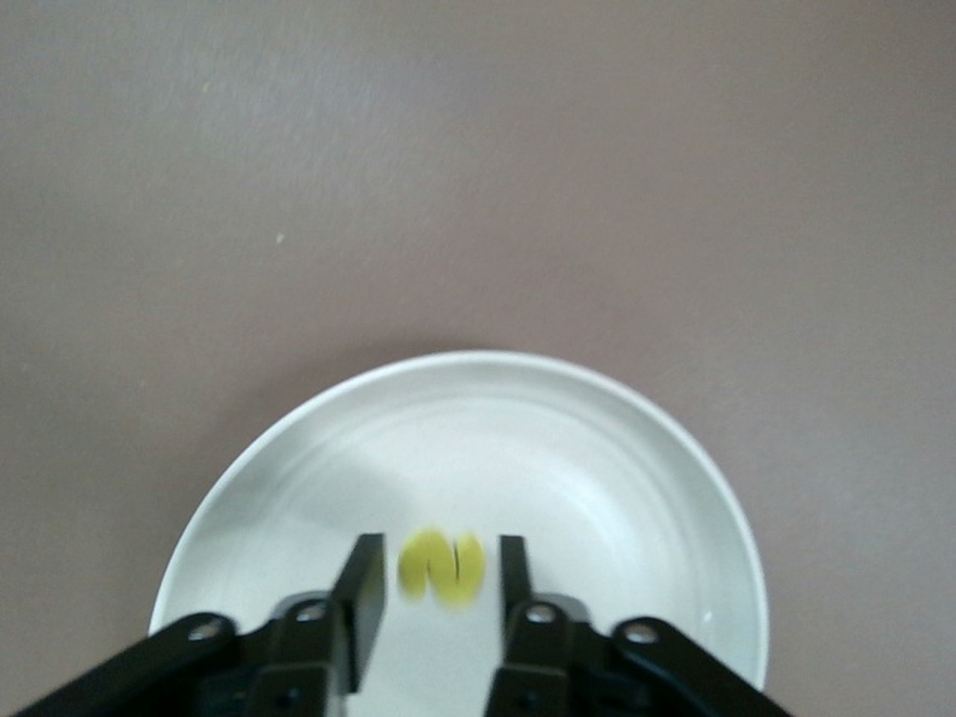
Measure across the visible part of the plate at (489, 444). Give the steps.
True span ≈ 17.9 cm
Opposite edges: (168, 563), (738, 506)
Apparent span = √((738 - 168)² + (563 - 506)²) = 573 px
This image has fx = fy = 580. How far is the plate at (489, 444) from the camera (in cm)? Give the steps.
Depth = focal length × true span / apparent span = 580 × 17.9 / 573 = 18.1 cm
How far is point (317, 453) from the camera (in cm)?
18.7
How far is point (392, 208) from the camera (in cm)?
19.9
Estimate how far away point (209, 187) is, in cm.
18.9
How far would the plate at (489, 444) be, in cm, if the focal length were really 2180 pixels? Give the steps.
Depth = focal length × true span / apparent span = 2180 × 17.9 / 573 = 68.1 cm
